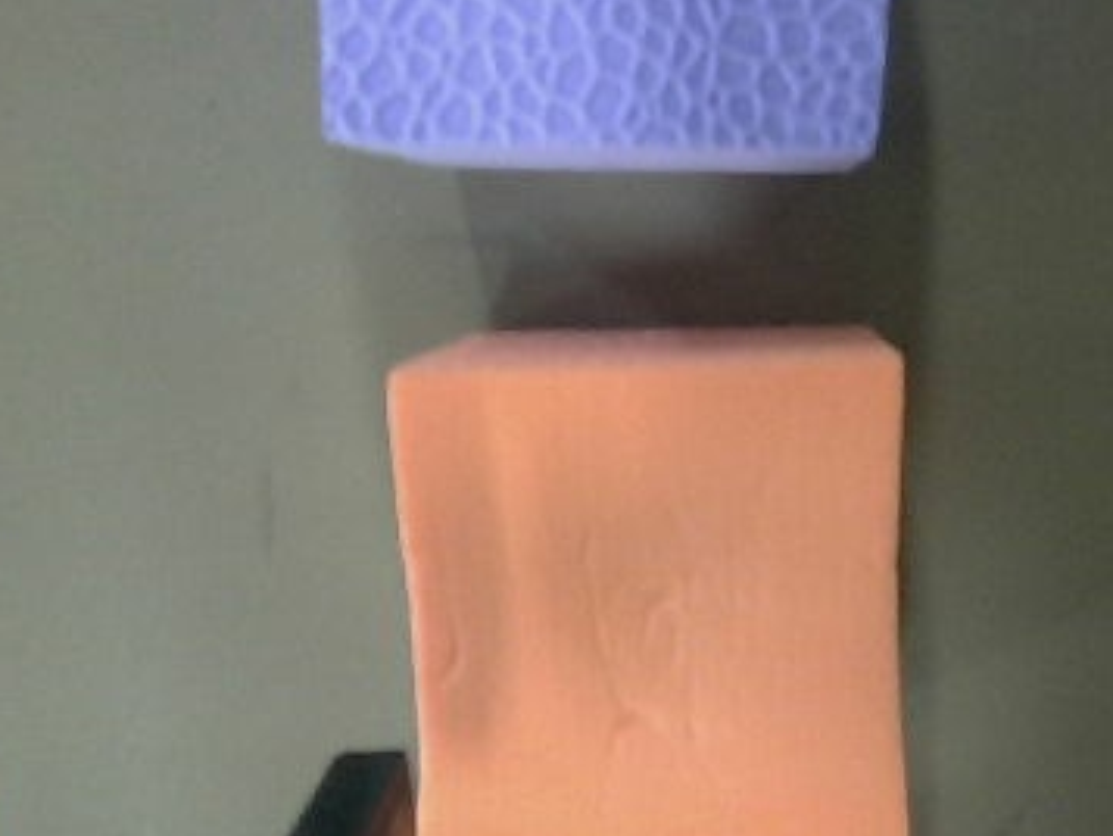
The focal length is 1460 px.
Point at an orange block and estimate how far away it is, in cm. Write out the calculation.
Pixel: (653, 516)
Edges: (413, 606), (896, 597)
Span in the image = √((896 - 413)² + (606 - 597)²) = 483 px
Real span ≈ 5.5 cm
Distance from the camera = focal length × real span / span in the image = 1460 × 5.5 / 483 = 16.6 cm
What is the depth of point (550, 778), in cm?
16.8
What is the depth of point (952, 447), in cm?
22.4
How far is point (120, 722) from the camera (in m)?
0.23
